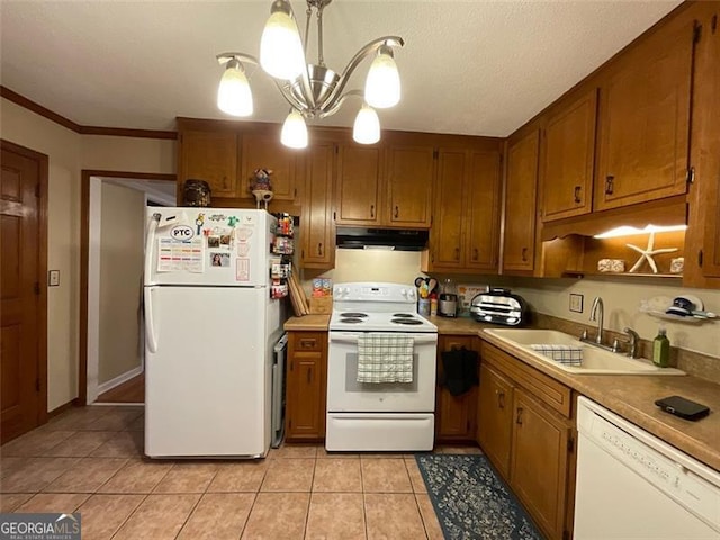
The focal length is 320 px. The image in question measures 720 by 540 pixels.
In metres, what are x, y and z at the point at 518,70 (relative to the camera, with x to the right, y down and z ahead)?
(0.88, -1.11, 1.76)

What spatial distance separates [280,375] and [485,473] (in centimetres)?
155

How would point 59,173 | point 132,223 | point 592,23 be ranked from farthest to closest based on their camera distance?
1. point 132,223
2. point 59,173
3. point 592,23

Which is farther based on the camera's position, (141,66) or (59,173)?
(59,173)

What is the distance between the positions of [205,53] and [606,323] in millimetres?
2783

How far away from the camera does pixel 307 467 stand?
212 centimetres

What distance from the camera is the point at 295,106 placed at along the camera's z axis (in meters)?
1.30

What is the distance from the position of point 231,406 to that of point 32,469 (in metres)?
1.28

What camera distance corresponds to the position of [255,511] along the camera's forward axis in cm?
173

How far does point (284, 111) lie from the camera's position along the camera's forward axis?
2.32 m

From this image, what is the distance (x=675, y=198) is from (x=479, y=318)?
156 cm

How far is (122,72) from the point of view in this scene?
1.87 meters

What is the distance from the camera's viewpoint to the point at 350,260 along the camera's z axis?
2.92 metres

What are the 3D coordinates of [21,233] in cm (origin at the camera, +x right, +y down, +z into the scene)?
(-248, -27, 231)

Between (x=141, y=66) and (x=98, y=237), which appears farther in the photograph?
(x=98, y=237)

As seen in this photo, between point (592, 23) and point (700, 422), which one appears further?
point (592, 23)

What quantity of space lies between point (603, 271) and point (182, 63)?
2.73m

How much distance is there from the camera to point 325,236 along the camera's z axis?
104 inches

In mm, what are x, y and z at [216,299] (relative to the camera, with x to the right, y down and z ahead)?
(-922, 192, 2027)

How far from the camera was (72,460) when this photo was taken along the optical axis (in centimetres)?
210

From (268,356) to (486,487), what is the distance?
1.63 meters

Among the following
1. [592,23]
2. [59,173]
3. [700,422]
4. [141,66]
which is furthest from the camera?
[59,173]

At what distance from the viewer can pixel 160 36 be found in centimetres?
156
